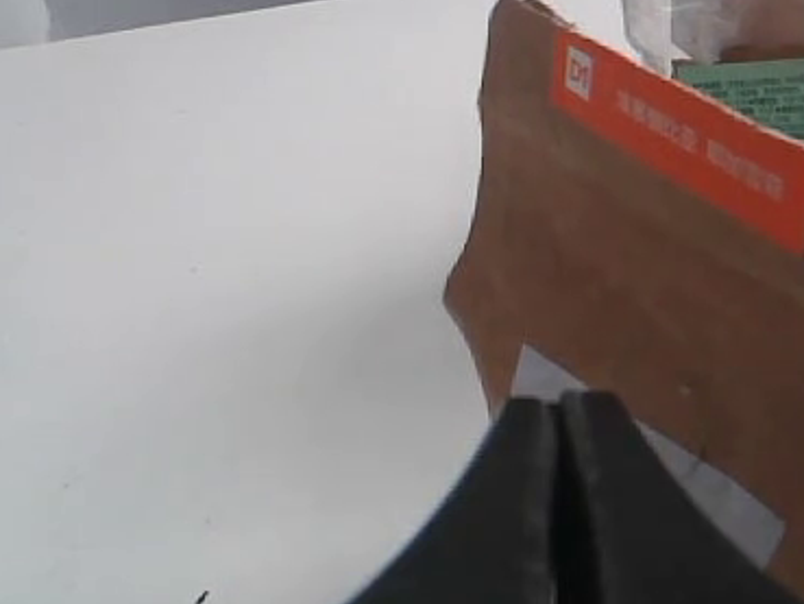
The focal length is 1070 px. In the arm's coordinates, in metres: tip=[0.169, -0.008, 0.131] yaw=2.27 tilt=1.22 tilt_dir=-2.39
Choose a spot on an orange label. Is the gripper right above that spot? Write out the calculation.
Orange label: pixel (685, 151)
Going straight down, the gripper lands: below the image
Error right in the image: about 0.020 m
Error up in the image: about 0.068 m
Image right, in the arm's axes = (cos(yaw), sin(yaw)) = (cos(2.27), sin(2.27)) = (-0.644, 0.765)
Image up, in the arm's axes = (-sin(yaw), cos(yaw)) = (-0.765, -0.644)
Move = error right * image right + error up * image up = 0.020 * (-0.644, 0.765) + 0.068 * (-0.765, -0.644) = (-0.065, -0.028) m
Goal = tip + move = (0.169, -0.008) + (-0.065, -0.028) = (0.104, -0.036) m
Length of the move = sqrt((-0.065)^2 + (-0.028)^2) = 0.071 m
Lined up (within 0.02 m)? 0.071 >= 0.02, so no
